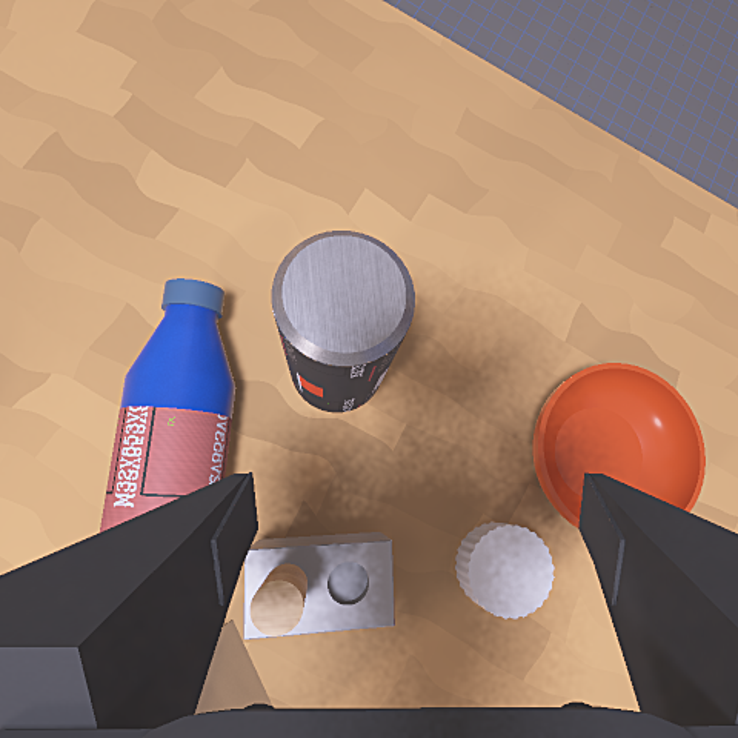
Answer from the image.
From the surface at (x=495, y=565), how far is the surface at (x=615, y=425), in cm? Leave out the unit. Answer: 12.1
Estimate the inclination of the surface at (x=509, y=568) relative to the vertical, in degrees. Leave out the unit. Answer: 90
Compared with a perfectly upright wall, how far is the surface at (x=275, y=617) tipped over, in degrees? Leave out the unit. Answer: 90
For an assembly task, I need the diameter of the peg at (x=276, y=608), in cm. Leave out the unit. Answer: 1.9
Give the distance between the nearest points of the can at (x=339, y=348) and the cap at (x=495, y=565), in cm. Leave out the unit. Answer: 9.5
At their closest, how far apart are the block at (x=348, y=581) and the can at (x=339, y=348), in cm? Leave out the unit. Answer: 6.7
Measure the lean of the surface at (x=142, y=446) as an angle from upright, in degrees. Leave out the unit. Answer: 74
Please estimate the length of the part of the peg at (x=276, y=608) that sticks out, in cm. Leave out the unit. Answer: 5.2
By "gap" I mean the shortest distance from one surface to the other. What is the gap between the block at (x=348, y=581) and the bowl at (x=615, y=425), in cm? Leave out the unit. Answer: 9.0
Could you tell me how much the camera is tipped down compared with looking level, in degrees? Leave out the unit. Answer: 77
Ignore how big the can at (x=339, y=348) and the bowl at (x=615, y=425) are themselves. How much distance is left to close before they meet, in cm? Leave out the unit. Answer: 9.0
